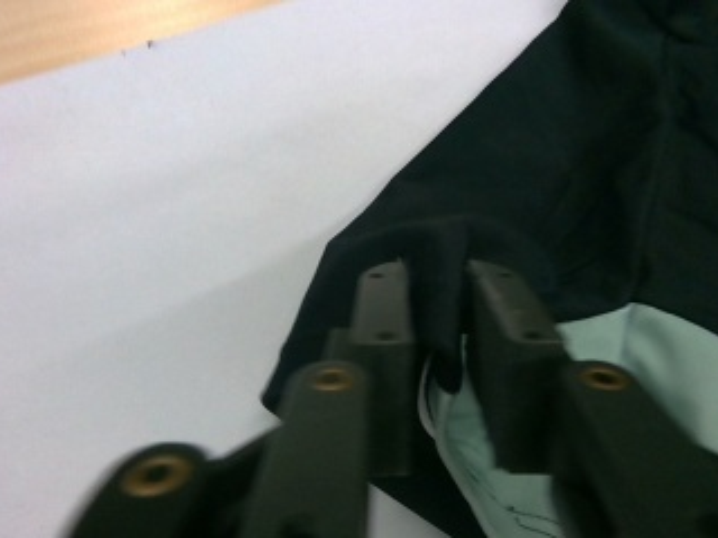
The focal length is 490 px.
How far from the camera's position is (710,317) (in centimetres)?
14.8

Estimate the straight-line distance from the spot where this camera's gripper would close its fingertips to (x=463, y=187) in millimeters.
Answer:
70

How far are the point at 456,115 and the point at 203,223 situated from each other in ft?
0.35

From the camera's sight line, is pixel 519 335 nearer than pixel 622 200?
Yes

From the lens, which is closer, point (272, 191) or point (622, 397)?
point (622, 397)

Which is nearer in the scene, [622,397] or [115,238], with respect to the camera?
[622,397]

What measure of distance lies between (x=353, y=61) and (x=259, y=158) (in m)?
0.06

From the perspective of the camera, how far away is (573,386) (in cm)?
6.6

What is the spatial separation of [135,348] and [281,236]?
59 millimetres

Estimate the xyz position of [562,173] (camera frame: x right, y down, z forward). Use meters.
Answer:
(0.075, -0.035, 0.173)

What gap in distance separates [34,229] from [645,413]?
0.20 m

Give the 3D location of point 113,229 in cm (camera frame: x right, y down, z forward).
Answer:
(-8.7, -1.4, 17.9)

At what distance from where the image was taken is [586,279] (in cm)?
15.7

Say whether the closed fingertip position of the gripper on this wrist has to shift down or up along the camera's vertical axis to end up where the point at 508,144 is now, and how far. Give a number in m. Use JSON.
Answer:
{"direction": "up", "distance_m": 0.054}

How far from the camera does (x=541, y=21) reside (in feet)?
0.72

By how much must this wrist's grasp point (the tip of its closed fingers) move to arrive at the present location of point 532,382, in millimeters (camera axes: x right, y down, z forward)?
(8, 10, -40)

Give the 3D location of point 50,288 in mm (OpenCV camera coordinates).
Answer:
(-103, 6, 171)

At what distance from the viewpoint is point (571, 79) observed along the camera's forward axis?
195mm

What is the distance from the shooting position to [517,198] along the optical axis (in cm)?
16.8

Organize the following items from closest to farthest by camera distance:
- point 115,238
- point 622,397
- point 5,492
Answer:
1. point 622,397
2. point 5,492
3. point 115,238

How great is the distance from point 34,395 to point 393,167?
0.459 ft

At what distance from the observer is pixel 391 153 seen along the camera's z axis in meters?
0.19

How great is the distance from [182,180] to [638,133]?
0.17 meters

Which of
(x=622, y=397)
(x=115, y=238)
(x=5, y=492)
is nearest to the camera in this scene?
(x=622, y=397)

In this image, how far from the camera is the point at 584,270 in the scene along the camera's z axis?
0.520ft

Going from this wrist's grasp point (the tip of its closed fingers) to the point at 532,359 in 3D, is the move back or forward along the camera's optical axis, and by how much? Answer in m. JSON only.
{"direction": "back", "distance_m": 0.041}

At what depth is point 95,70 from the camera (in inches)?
8.36
